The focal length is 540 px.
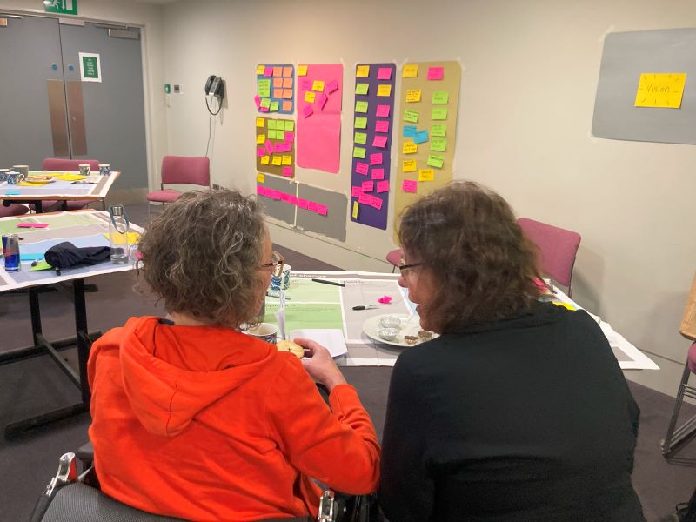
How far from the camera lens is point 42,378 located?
2736mm

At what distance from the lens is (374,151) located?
13.4ft

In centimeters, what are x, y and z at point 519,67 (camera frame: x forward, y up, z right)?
(313, 113, 100)

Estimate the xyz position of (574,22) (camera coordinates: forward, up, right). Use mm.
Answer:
(2846, 1267, 1202)

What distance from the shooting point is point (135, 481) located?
844 mm

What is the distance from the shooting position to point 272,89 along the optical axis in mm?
4988

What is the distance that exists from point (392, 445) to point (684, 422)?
2338mm

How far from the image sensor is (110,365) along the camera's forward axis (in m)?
0.92

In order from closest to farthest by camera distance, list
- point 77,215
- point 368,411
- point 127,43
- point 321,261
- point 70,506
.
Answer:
1. point 70,506
2. point 368,411
3. point 77,215
4. point 321,261
5. point 127,43

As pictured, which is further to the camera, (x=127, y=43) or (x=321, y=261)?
(x=127, y=43)

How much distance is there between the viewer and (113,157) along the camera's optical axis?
21.7 feet

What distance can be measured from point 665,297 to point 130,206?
606cm

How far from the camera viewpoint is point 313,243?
4.91 metres

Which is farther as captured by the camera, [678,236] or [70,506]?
[678,236]

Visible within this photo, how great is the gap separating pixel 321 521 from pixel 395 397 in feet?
0.87

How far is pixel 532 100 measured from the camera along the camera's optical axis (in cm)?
311

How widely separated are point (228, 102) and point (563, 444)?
17.8 ft

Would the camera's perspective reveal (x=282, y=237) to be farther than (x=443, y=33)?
Yes

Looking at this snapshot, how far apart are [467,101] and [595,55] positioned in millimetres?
834

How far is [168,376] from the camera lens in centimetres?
83

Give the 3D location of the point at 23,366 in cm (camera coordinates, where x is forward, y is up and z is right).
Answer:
(283, -56, -171)

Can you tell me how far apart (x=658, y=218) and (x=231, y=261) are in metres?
2.48

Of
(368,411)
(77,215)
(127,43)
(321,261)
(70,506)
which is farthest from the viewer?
(127,43)
